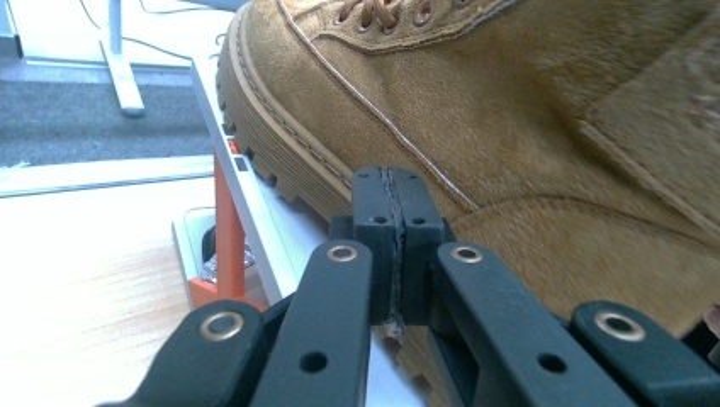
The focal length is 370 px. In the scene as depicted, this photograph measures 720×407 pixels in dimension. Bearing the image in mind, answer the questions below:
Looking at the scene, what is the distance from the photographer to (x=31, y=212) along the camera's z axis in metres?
0.29

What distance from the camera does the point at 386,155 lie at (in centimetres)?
14.4

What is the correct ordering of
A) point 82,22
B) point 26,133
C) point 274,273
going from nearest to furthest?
point 274,273 → point 26,133 → point 82,22

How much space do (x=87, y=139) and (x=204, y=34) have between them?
0.92 meters

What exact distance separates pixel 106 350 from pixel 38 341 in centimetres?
3.9

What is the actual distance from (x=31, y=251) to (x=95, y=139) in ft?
3.41

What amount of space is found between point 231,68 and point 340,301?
0.17 m

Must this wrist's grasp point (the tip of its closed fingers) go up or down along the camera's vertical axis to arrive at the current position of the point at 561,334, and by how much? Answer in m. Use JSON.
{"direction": "down", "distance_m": 0.018}

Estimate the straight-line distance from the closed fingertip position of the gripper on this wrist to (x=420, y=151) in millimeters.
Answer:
35

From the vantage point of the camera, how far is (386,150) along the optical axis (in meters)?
0.14

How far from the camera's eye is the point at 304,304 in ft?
0.20

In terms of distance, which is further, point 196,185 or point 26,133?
point 26,133

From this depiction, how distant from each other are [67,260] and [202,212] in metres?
0.11

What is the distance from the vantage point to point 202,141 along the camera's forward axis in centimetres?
131.1

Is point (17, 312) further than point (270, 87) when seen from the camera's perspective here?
Yes

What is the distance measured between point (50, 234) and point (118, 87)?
47.75 inches

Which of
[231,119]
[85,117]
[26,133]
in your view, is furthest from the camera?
[85,117]

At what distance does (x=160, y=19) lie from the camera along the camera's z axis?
170.2 cm

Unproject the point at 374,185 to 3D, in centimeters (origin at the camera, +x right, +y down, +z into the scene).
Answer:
(0.4, -0.5, 10.5)

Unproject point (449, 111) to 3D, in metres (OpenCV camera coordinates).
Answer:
(0.032, -0.033, 0.131)

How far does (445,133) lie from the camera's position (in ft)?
0.43

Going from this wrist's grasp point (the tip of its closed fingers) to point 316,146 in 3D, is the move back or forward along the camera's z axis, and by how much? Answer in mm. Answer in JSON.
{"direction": "forward", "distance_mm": 48}

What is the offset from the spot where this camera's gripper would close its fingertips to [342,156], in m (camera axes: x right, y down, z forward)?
(-0.017, -0.021, 0.043)

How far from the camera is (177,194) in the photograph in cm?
36.0

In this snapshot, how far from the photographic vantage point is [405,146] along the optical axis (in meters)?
0.14

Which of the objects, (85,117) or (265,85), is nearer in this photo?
(265,85)

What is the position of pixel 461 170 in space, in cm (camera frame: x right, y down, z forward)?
(3.5, -1.1, 12.7)
